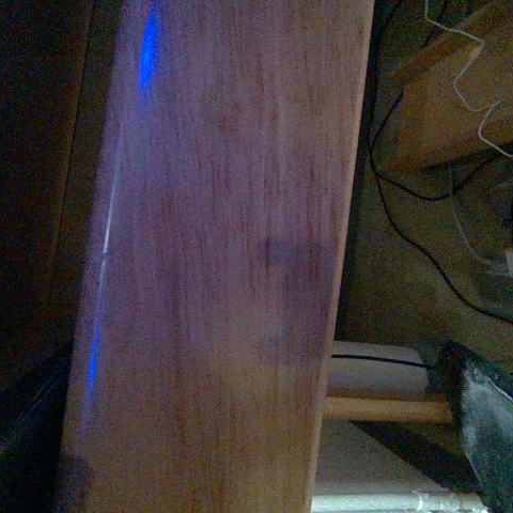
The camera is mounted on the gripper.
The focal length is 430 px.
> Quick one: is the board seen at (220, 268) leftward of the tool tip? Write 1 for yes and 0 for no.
1
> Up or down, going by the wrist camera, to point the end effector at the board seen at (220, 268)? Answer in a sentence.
As shown by the wrist cam, the gripper reaches the board seen at (220, 268) in aim by moving up.
